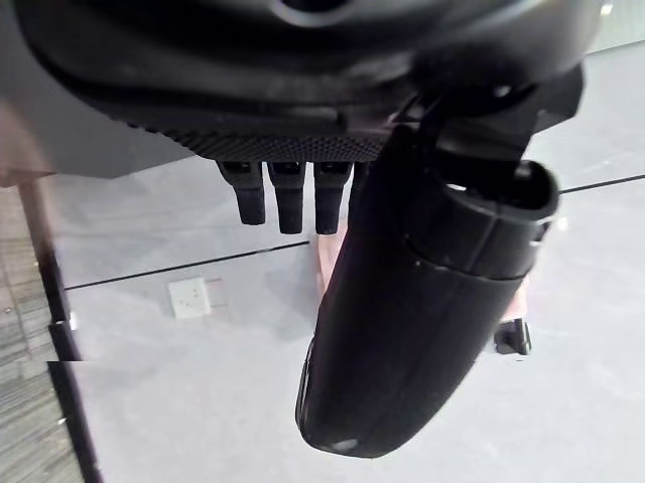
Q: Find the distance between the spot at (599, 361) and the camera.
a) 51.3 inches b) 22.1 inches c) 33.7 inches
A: b
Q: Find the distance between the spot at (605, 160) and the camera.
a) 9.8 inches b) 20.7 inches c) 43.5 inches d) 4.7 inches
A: b
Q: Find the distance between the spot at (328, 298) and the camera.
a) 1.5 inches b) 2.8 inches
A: b
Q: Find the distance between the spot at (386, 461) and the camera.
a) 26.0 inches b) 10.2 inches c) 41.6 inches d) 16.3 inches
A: a
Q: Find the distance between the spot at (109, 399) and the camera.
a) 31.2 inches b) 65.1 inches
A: a
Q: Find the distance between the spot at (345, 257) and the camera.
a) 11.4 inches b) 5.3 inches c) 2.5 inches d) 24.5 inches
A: c
